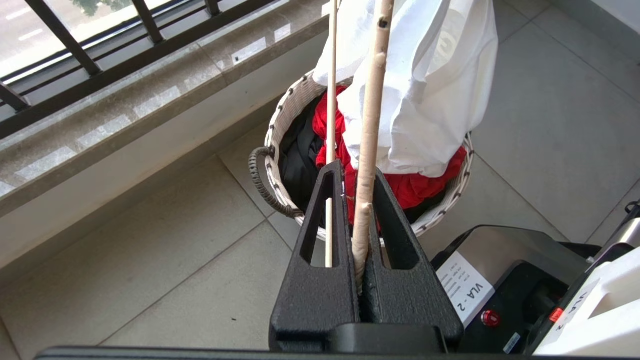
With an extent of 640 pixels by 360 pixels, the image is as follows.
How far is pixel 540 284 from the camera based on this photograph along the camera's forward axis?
59.0 centimetres

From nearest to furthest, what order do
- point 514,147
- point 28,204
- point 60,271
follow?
1. point 28,204
2. point 60,271
3. point 514,147

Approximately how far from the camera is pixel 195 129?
767 millimetres

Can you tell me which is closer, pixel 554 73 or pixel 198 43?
pixel 198 43

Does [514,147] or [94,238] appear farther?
[514,147]

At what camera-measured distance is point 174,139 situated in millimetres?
744

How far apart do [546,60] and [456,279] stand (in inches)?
38.44

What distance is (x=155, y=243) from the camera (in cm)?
79.7

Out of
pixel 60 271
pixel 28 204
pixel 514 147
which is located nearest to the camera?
pixel 28 204

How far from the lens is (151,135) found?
0.679 m

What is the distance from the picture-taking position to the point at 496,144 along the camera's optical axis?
3.218 ft

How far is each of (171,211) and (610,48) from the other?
61.60 inches

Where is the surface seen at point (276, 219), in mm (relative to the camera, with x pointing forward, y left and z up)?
(849, 113, -102)

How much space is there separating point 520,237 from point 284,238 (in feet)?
1.711

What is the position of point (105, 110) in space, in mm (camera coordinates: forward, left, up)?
(632, 416, 134)

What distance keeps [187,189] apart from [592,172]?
3.857ft

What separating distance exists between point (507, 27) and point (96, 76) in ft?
4.142

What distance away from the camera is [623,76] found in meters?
1.133

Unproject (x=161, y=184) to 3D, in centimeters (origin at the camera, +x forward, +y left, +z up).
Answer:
(83.1, 40.4, -1.2)

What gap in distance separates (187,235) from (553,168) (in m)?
1.055

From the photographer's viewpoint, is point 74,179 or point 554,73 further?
point 554,73

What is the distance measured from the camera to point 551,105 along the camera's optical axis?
1054 millimetres

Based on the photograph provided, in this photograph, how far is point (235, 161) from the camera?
0.888 m
